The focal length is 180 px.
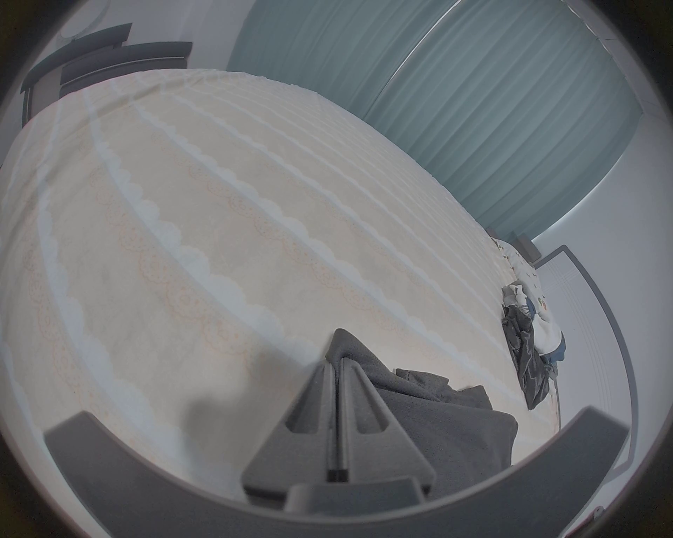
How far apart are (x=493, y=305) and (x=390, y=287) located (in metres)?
0.331

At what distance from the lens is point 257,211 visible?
13.6cm

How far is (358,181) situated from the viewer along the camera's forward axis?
0.868ft

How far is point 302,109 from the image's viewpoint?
392mm

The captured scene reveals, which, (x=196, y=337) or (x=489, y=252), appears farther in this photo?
(x=489, y=252)

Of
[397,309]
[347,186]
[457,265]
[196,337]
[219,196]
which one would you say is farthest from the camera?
[457,265]

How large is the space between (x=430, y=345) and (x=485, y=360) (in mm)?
140

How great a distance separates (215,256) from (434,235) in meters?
0.343

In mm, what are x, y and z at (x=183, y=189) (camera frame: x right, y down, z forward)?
(-119, -62, 109)

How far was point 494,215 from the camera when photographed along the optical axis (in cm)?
114.7

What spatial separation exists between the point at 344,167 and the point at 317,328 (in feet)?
0.841

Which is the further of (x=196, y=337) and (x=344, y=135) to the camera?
(x=344, y=135)

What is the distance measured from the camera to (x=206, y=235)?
0.103 meters

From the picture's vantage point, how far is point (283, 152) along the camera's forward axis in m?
0.205

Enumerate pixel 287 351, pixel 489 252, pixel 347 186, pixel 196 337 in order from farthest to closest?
1. pixel 489 252
2. pixel 347 186
3. pixel 287 351
4. pixel 196 337

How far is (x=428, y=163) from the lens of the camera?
3.794 feet

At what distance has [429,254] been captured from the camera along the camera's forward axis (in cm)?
25.3

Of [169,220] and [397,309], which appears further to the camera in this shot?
[397,309]

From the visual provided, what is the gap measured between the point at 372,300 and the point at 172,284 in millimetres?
138

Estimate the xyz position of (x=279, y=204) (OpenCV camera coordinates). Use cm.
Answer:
(-5.0, -5.8, 15.3)

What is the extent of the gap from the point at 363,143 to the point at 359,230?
42.9 cm

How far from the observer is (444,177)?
1.167 m

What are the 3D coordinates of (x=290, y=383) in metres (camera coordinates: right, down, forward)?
(-0.024, 0.060, 0.085)
